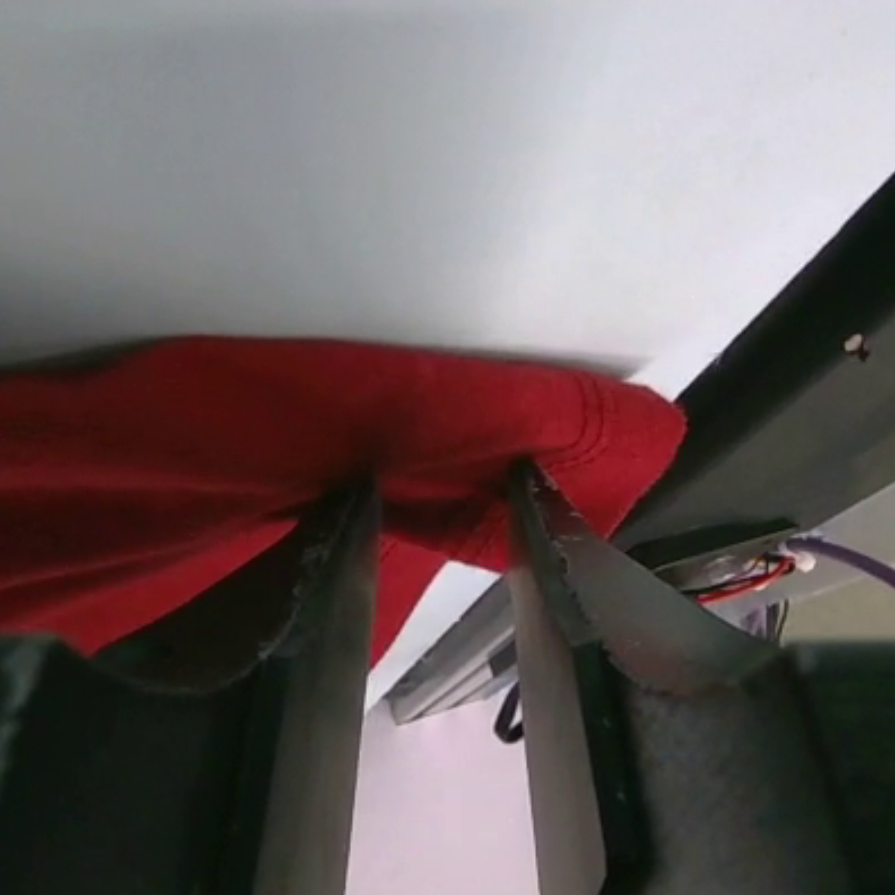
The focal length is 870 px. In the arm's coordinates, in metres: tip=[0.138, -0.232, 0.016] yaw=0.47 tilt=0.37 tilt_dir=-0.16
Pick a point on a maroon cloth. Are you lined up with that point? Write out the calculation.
Maroon cloth: at (59, 462)
Where the gripper would land: (436, 468)
Offset right in the image ≈ -0.047 m
Offset up in the image ≈ 0.045 m
Image right, in the arm's axes = (cos(yaw), sin(yaw)) = (cos(0.47), sin(0.47)) = (0.892, 0.453)
Image up, in the arm's axes = (-sin(yaw), cos(yaw)) = (-0.453, 0.892)
Move = offset right * image right + offset up * image up = -0.047 * (0.892, 0.453) + 0.045 * (-0.453, 0.892) = (-0.062, 0.019) m
Target = tip + move = (0.138, -0.232) + (-0.062, 0.019) = (0.076, -0.213) m
Length of the move = sqrt((-0.062)^2 + 0.019^2) = 0.065 m
Lined up (within 0.02 m)? 0.065 >= 0.02, so no
